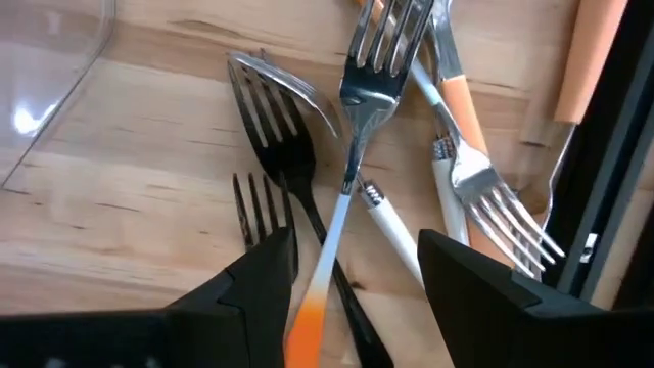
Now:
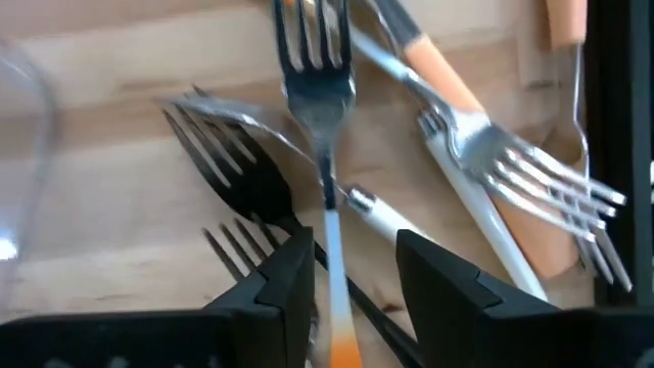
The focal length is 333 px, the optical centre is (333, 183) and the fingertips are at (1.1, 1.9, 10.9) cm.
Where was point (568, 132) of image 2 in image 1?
[541, 189]
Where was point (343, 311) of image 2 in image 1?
[323, 278]
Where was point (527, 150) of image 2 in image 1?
[508, 195]
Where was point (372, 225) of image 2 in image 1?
[374, 216]
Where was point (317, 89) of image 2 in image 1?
[369, 90]
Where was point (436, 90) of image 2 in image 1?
[457, 123]
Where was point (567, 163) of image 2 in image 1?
[531, 212]
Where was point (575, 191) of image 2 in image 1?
[531, 237]
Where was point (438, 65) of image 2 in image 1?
[465, 103]
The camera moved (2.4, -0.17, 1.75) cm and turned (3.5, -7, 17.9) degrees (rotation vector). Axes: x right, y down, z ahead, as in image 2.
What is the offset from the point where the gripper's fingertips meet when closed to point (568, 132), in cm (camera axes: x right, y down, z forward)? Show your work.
Match in image 1: (541, 189)
Lens distortion: small
Without the rotation = (541, 189) rotated by (-3.5, 7, -17.9) degrees = (595, 134)
Disparity in x = 595 − 568 = 27 px
Pixels from centre = 595 − 333 = 262 px
Depth = (focal length × move right − pixels from centre × move ahead) ÷ disparity = (333 × 2.4 − 262 × 1.75) ÷ 27 = (799.2 − 458.5) ÷ 27 = 340.7 ÷ 27 = 12.6 cm
Right of the camera = (x − centre x) × depth ÷ focal length = (568 − 333) × 12.6 ÷ 333 = 8.9 cm
Down from the camera = (y − centre y) × depth ÷ focal length = (132 − 183) × 12.6 ÷ 333 = -1.9 cm
From the fingertips = (right, down, depth) − fingertips = (8.9, -1.9, 12.6) − (1.1, 1.9, 10.9) = (7.8, -3.8, 1.7) cm
Would closing now pinch that exact spot? no
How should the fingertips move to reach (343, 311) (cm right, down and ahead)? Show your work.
Match in image 1: (323, 278)
Lens distortion: small
Without the rotation = (323, 278) rotated by (-3.5, 7, -17.9) degrees = (397, 293)
Disparity in x = 397 − 343 = 54 px
Pixels from centre = 397 − 333 = 64 px
Depth = (focal length × move right − pixels from centre × move ahead) ÷ disparity = (333 × 2.4 − 64 × 1.75) ÷ 54 = (799.2 − 112) ÷ 54 = 687.2 ÷ 54 = 12.7 cm
Right of the camera = (x − centre x) × depth ÷ focal length = (343 − 333) × 12.7 ÷ 333 = 0.4 cm
Down from the camera = (y − centre y) × depth ÷ focal length = (311 − 183) × 12.7 ÷ 333 = 4.9 cm
From the fingertips = (right, down, depth) − fingertips = (0.4, 4.9, 12.7) − (1.1, 1.9, 10.9) = (-0.7, 3.0, 1.8) cm
Would closing now pinch that exact spot? no
